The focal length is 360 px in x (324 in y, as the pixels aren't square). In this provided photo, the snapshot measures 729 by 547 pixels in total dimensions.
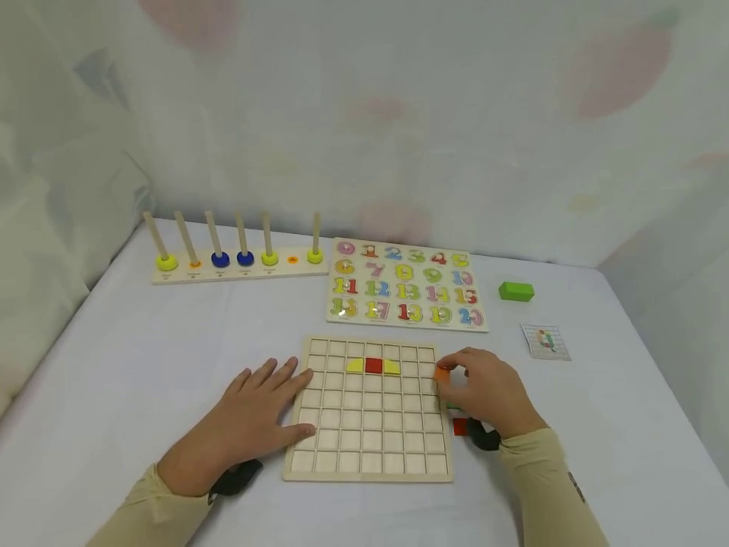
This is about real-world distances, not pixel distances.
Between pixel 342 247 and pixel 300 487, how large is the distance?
0.466 m

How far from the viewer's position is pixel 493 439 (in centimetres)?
46.0

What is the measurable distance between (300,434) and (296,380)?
0.252ft

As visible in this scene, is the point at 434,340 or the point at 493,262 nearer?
the point at 434,340

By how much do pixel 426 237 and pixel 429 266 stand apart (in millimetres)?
74

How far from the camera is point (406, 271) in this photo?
726 millimetres

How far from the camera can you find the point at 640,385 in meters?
0.616

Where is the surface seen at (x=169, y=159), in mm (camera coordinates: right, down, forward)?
(-337, -220, 647)

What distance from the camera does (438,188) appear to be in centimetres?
69.1

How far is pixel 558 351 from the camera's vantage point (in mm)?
643

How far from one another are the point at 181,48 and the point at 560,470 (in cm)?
82.0

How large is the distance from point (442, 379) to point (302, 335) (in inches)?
9.26

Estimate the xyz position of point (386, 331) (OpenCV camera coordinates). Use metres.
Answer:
(0.039, 0.111, 0.619)

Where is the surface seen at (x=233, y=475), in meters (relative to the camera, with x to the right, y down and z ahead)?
(-0.153, 0.261, 0.429)

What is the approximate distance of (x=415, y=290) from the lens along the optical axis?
69.5 centimetres

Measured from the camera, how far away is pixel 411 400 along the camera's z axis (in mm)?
541

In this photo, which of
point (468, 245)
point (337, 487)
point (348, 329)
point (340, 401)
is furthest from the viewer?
point (468, 245)

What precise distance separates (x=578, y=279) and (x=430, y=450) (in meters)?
0.579

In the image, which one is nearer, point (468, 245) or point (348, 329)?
point (348, 329)

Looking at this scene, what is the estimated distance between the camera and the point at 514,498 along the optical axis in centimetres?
42.9

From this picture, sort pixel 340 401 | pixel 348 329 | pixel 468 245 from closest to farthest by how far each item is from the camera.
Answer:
1. pixel 340 401
2. pixel 348 329
3. pixel 468 245

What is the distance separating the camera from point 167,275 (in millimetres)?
641

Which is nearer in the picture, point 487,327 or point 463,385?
point 463,385
